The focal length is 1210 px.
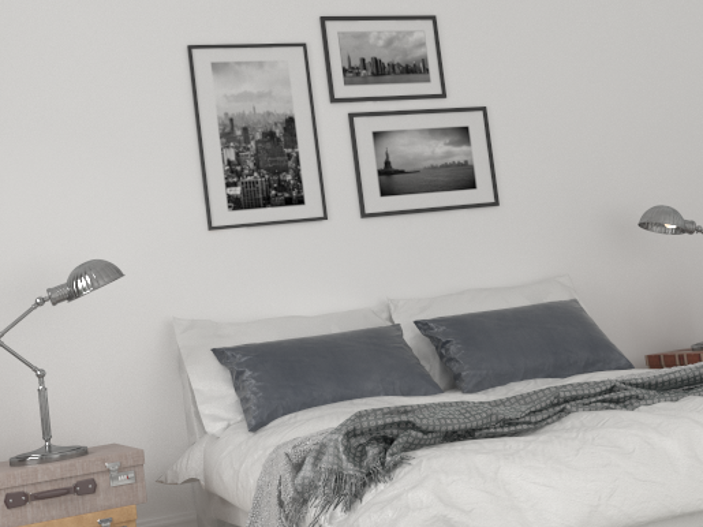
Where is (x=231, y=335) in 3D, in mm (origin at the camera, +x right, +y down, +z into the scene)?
(-484, 289, 4991)

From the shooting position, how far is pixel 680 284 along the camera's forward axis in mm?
6156

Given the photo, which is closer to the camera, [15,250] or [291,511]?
[291,511]

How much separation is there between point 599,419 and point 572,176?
2.64 m

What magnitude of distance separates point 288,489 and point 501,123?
9.03 feet

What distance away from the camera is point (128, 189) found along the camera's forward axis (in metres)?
5.15

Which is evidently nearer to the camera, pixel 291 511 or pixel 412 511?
pixel 412 511

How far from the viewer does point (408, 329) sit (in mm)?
5310

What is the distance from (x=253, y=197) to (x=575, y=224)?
1661 mm

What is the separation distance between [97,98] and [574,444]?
2.75 m

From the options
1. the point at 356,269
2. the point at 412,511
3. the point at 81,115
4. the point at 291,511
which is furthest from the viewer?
the point at 356,269

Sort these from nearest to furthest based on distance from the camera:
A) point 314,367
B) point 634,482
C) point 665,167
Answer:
point 634,482 → point 314,367 → point 665,167

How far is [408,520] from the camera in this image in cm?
294

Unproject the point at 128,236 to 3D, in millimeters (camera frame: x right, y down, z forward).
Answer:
(-922, -113, 5132)

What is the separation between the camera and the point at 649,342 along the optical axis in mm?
6053

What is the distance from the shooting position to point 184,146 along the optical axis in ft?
17.2

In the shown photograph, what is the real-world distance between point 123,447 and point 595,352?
197cm

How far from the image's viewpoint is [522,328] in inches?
201

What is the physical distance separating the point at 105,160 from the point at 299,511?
2.11 m

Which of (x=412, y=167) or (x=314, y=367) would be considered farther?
(x=412, y=167)

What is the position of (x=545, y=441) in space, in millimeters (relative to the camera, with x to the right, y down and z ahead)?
(532, 488, 3315)

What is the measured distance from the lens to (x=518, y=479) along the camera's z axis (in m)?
3.13

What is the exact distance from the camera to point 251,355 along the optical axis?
4.77 meters
